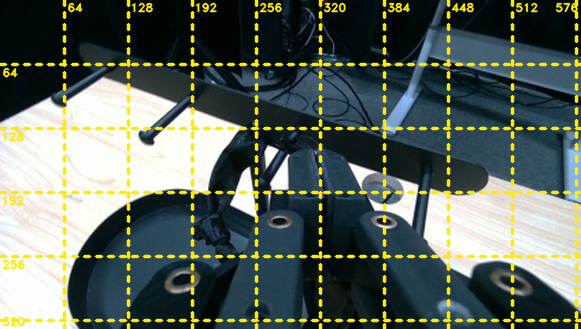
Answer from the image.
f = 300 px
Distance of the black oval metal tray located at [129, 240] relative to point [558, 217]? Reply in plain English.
The distance from point [558, 217] to the black oval metal tray located at [129, 240] is 47.3 cm.
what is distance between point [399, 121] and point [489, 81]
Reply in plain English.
The segment joining point [399, 121] and point [489, 81] has a length of 73.5 cm.
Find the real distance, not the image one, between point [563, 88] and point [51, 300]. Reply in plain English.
Straight-line distance, point [563, 88] to point [51, 300]: 175.8 cm.
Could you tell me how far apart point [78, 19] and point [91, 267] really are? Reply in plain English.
Measured point to point, point [78, 19] and point [91, 267] are 107.5 cm apart.
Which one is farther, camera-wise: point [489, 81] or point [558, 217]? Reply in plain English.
Of point [489, 81] and point [558, 217], the one with the larger depth is point [489, 81].
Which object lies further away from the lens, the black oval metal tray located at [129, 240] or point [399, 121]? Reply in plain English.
Of the black oval metal tray located at [129, 240] and point [399, 121], the more remote from the camera is point [399, 121].
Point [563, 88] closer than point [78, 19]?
no
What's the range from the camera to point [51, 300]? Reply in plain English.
The camera sees point [51, 300] at a depth of 27.2 cm.
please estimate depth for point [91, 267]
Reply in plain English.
Point [91, 267] is at a depth of 28.5 cm.
